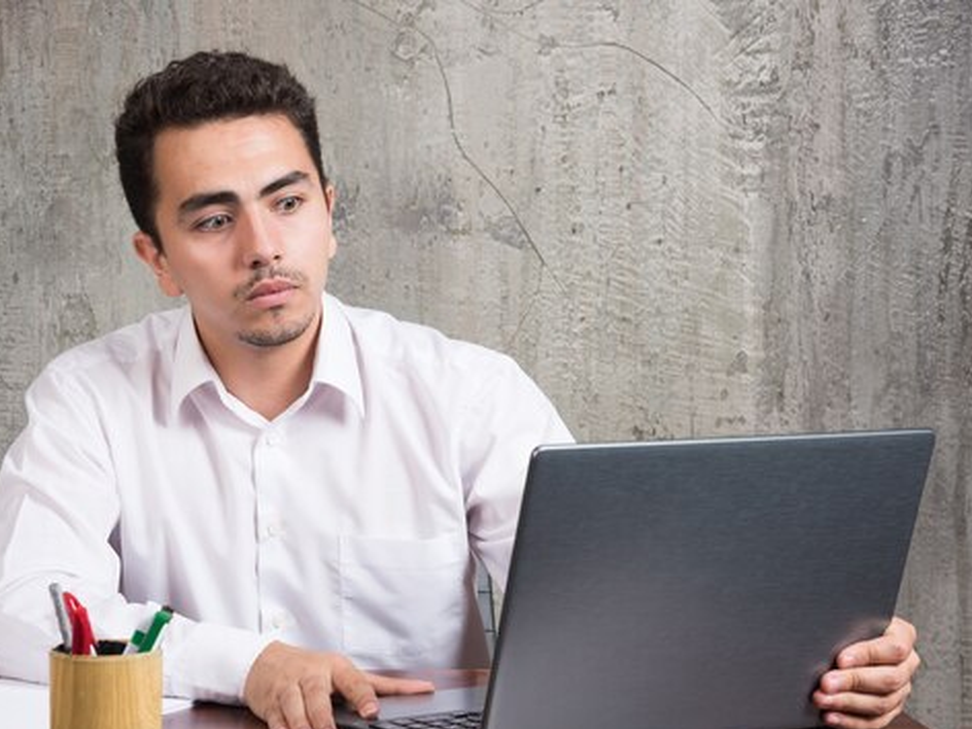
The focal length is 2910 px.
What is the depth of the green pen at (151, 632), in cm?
212.0
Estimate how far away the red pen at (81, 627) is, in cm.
210.4
